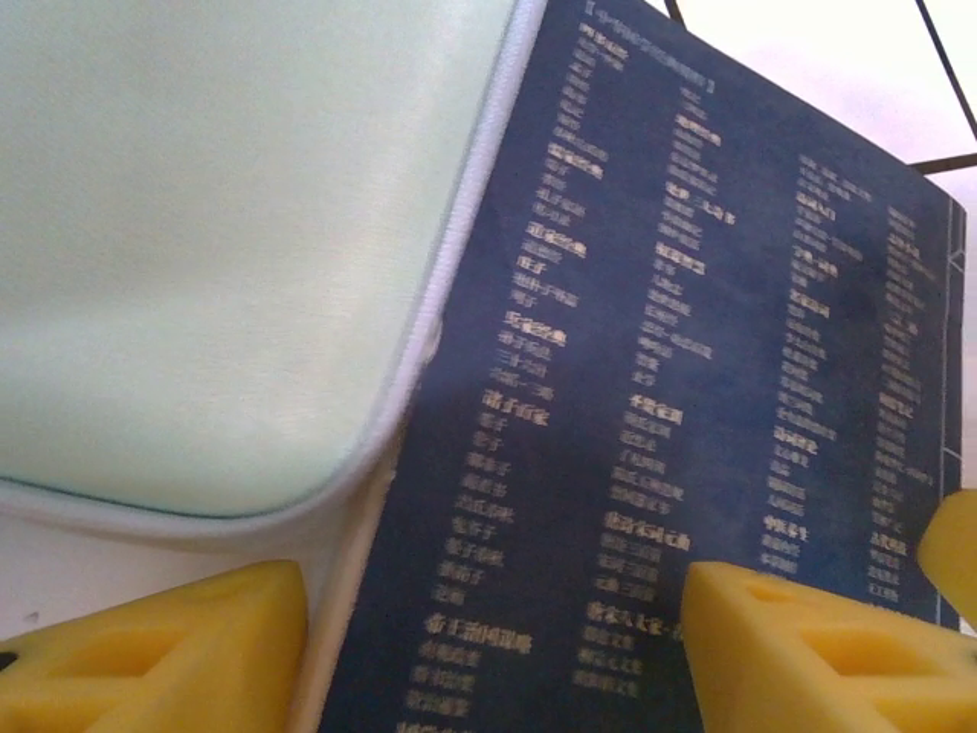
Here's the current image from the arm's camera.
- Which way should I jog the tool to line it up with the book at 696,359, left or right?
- right
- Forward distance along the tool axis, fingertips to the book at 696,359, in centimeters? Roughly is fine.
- ~3 cm
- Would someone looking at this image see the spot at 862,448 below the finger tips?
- no
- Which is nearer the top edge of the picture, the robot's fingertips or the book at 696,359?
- the book at 696,359
